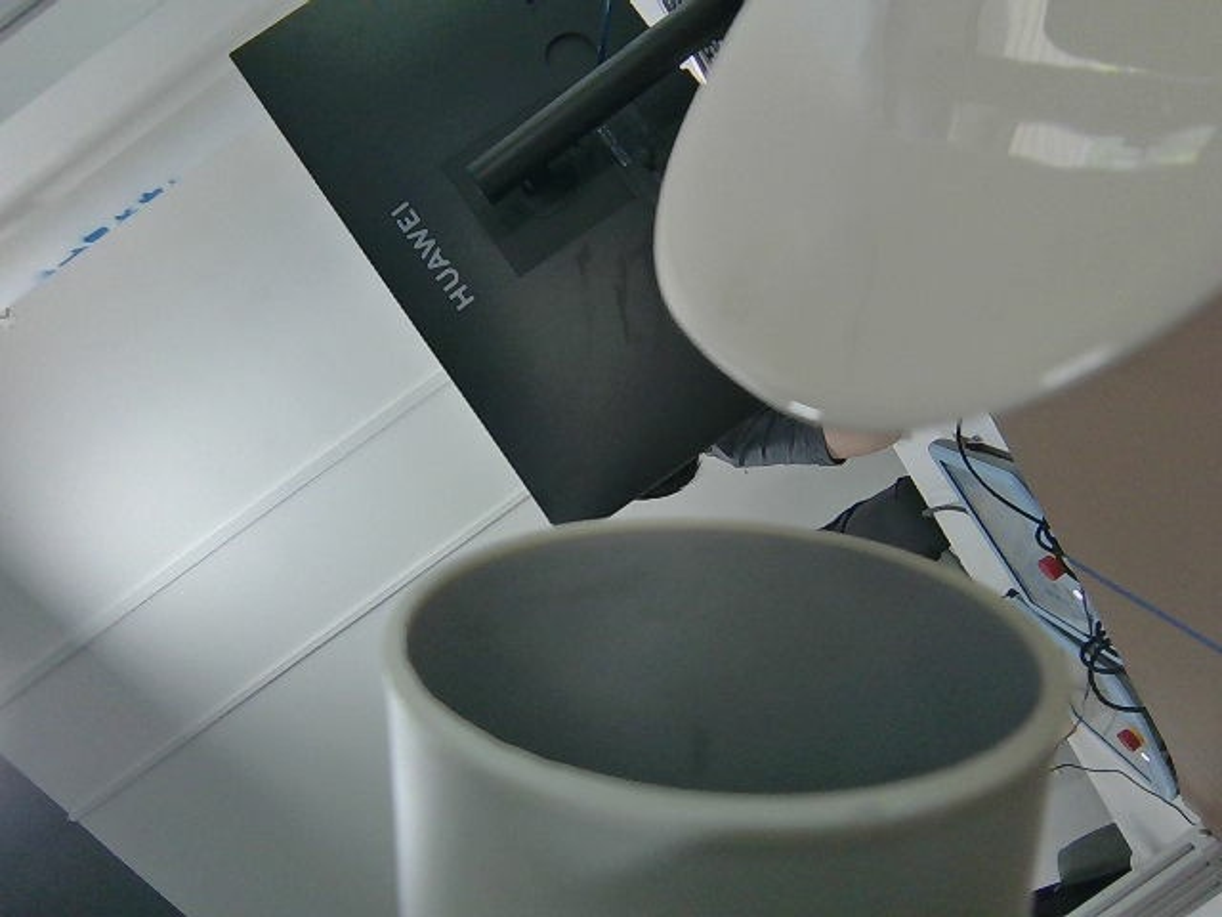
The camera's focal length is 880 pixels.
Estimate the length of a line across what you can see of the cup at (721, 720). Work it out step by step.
Real span ≈ 8.4 cm
Opposite edges: (390, 720), (1066, 720)
Span in pixels = 1066 − 390 = 676 px
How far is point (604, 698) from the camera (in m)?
0.153
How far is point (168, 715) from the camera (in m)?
2.679
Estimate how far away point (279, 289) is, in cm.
243.9
